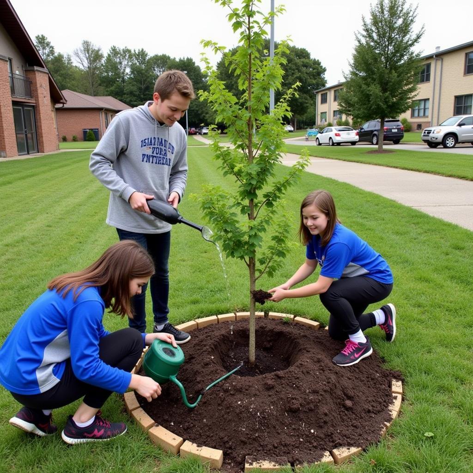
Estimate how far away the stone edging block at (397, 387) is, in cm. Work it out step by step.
Edge pixels: (396, 380), (396, 394)
Physical span: about 9.5 cm
Span in the image = 394 - 380 = 14 px
Focal length: about 420 px
Depth = focal length * physical span / span in the image = 420 * 9.5 / 14 = 285.0 cm
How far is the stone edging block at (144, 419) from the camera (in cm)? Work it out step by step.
Edge pixels: (132, 410), (150, 428)
Physical span: about 15.6 cm
Span in the image = sqrt((150 - 132)^2 + (428 - 410)^2) = 25 px
Depth = focal length * physical span / span in the image = 420 * 15.6 / 25 = 262.1 cm
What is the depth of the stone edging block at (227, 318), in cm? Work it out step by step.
Edge pixels: (217, 319), (235, 316)
Physical span: about 17.2 cm
Span in the image = sqrt((235 - 217)^2 + (319 - 316)^2) = 18 px
Depth = focal length * physical span / span in the image = 420 * 17.2 / 18 = 401.3 cm
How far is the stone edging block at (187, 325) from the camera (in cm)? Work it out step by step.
Edge pixels: (176, 328), (196, 322)
Physical span: about 18.4 cm
Span in the image = sqrt((196 - 176)^2 + (328 - 322)^2) = 21 px
Depth = focal length * physical span / span in the image = 420 * 18.4 / 21 = 368.0 cm
